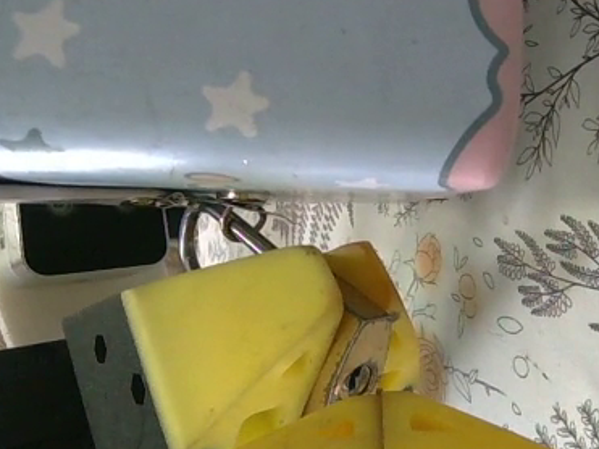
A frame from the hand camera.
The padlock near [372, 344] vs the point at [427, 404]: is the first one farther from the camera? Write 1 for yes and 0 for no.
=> 1
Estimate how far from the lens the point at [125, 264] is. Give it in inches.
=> 7.5
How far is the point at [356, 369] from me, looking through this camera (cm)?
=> 11.9
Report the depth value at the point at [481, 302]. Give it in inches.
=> 7.1
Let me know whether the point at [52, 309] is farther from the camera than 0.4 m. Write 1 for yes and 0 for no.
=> 0
